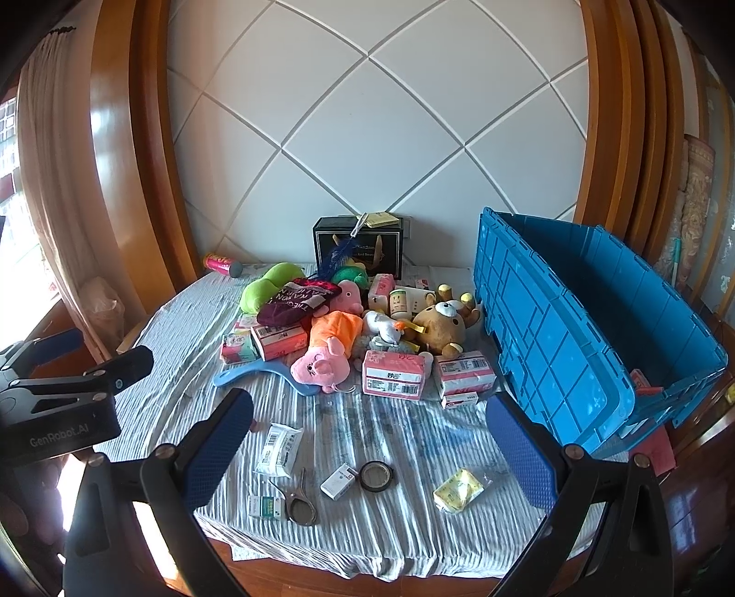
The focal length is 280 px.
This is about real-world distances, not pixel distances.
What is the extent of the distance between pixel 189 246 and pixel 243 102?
596mm

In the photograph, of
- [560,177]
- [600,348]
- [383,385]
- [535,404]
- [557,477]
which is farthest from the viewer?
[560,177]

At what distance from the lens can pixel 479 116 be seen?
670 millimetres

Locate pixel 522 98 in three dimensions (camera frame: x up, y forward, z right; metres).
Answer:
(0.658, 0.587, 0.477)

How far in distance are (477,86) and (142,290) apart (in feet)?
5.104

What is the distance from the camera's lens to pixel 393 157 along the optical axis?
80.4cm

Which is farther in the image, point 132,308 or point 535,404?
point 132,308

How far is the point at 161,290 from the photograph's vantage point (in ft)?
3.294

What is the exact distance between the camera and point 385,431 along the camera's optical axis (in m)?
0.495

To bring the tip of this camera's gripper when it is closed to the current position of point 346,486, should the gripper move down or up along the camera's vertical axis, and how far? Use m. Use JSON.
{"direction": "down", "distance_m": 0.250}

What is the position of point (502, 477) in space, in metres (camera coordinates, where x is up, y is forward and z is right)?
(-0.304, 0.405, 0.243)

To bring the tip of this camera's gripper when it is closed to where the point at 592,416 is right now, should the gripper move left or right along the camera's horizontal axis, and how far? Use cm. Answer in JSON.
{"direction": "right", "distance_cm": 25.2}

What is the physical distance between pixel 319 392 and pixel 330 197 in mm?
649

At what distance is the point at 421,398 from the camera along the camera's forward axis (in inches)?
21.60

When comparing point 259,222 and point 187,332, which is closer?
point 187,332

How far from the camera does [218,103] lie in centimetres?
66.7

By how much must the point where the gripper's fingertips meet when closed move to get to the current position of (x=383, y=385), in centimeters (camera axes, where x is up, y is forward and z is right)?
(-10.7, 40.3, 2.8)

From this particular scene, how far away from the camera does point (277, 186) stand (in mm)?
879

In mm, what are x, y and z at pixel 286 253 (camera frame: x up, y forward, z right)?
(221, 1050, -319)

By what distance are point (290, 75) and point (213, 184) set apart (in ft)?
1.604

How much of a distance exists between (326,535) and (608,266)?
2.972 feet

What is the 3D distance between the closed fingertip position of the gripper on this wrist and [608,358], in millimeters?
289

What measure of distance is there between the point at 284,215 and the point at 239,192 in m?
0.196

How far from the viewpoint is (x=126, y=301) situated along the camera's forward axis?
1.105m

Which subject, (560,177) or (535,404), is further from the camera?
(560,177)

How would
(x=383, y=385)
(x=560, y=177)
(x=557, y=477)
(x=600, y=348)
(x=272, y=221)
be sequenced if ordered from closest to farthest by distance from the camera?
1. (x=557, y=477)
2. (x=600, y=348)
3. (x=383, y=385)
4. (x=560, y=177)
5. (x=272, y=221)

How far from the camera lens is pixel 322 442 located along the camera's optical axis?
479 millimetres
